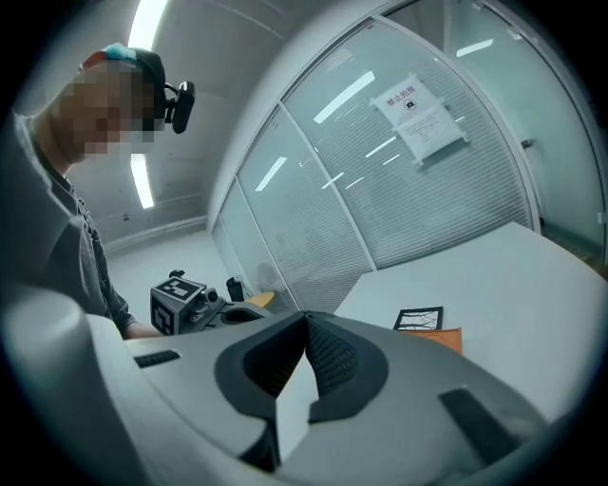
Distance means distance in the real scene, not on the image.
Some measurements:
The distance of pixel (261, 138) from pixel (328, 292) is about 1688 mm.
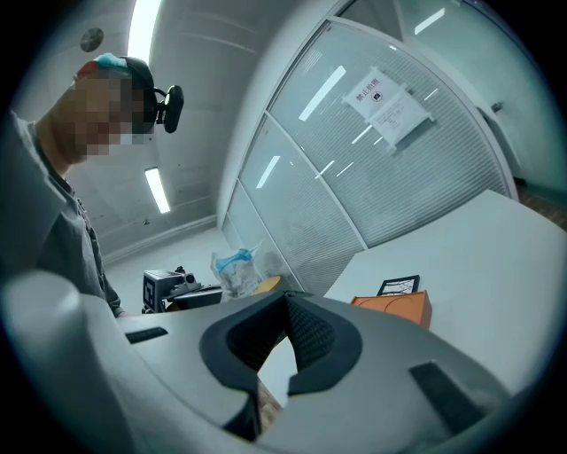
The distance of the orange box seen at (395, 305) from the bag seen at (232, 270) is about 409 mm.
